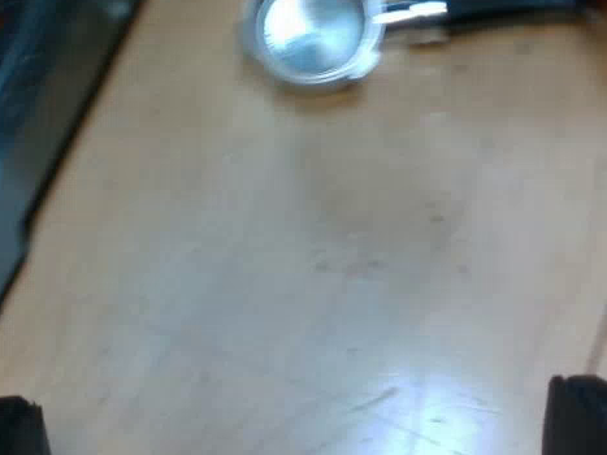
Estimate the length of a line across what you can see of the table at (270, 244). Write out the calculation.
Actual size ~ 24.9 cm
Edge pixels: (58, 184), (593, 336)
Size in the image = sqrt((593 - 58)**2 + (336 - 184)**2) = 556 px
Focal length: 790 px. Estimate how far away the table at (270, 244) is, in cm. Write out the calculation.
Distance = focal length * actual size / size in the image = 790 * 24.9 / 556 = 35.4 cm
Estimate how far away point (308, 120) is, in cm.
37.4
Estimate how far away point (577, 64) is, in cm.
37.2
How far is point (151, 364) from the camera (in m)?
0.345
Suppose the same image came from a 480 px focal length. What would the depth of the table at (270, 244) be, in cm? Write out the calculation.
Distance = focal length * actual size / size in the image = 480 * 24.9 / 556 = 21.5 cm
